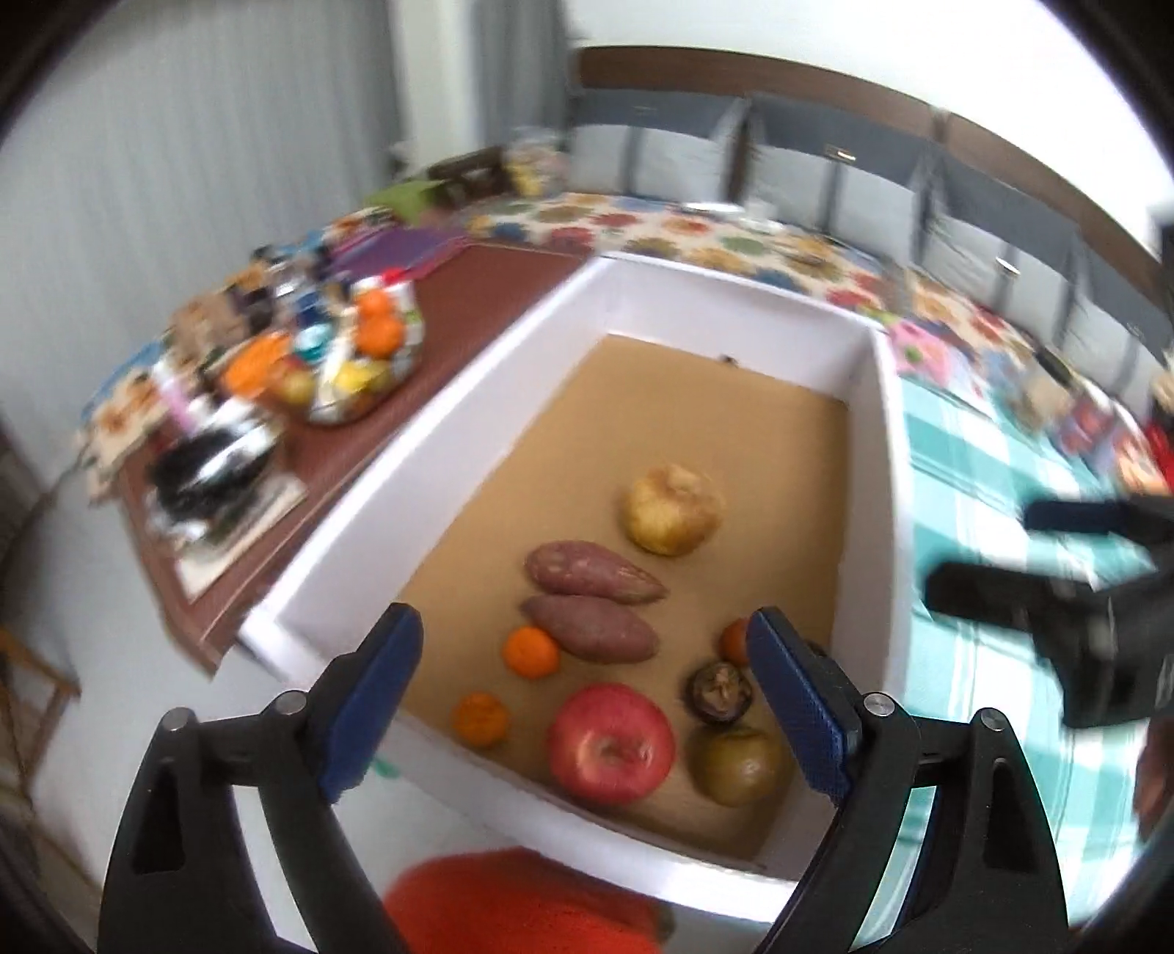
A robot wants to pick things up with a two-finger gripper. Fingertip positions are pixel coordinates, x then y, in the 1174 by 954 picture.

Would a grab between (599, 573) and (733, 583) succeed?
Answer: No

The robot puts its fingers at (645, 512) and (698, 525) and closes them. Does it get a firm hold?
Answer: No

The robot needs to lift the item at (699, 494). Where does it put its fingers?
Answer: [[613, 504], [729, 534]]

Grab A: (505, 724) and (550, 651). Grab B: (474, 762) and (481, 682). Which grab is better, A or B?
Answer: B

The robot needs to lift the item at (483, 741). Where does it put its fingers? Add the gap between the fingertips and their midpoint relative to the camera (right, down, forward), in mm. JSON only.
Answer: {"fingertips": [[454, 754], [511, 688]], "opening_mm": 56, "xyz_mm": [-59, 142, 241]}

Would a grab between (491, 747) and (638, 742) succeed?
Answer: No

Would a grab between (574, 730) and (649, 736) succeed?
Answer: No

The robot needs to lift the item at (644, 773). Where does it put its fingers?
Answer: [[539, 715], [684, 776]]

